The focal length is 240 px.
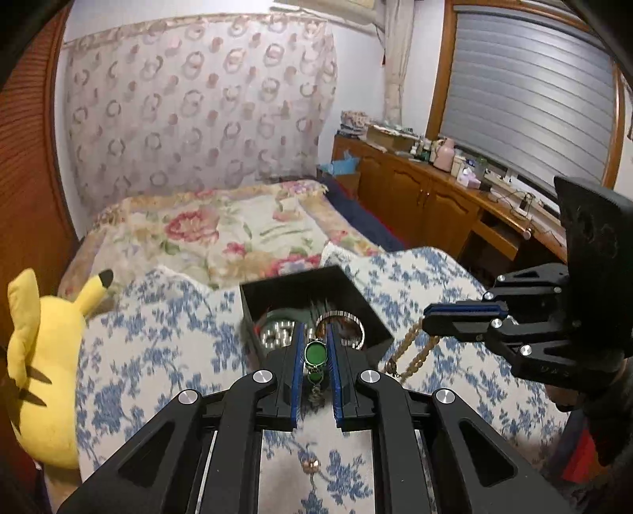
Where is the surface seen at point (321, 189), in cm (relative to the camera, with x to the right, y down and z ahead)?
(2.8, -46.3, 137.2)

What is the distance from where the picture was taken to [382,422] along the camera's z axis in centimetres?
5.7

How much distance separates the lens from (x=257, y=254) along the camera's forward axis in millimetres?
852

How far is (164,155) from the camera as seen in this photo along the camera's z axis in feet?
4.864

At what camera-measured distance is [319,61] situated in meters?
1.520

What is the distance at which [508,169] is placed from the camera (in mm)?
1218

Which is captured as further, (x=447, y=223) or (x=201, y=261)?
(x=447, y=223)

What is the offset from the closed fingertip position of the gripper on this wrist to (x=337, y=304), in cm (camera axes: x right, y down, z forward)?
(2.9, 1.2, 19.6)

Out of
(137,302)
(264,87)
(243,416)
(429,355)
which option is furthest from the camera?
(264,87)

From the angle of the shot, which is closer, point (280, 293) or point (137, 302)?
point (280, 293)

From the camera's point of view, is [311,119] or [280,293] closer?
[280,293]

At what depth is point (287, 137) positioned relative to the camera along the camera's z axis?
1888mm

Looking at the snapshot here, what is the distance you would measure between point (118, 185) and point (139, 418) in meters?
2.041

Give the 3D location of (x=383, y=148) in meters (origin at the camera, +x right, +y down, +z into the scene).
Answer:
(0.509, -0.916, 1.644)

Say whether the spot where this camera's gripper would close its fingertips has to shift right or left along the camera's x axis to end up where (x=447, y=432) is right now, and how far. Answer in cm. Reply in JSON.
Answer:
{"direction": "right", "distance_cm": 3.8}

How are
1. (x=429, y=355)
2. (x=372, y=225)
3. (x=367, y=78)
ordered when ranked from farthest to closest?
1. (x=367, y=78)
2. (x=372, y=225)
3. (x=429, y=355)

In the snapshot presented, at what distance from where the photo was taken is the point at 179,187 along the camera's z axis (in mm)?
1708

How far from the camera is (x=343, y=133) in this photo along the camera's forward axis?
202.8 cm

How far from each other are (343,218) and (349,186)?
86.9 centimetres

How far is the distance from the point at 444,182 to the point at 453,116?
78.3 cm

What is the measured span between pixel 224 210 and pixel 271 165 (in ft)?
3.616

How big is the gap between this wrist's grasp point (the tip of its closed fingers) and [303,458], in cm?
15.0

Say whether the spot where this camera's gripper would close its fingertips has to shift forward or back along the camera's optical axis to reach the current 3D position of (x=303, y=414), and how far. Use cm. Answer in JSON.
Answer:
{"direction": "forward", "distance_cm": 8.4}

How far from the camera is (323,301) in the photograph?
1.088 ft

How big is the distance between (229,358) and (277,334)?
63 mm

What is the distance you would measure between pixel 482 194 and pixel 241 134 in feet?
6.011

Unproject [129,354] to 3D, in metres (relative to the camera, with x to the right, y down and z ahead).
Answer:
(-0.230, 0.106, 0.221)
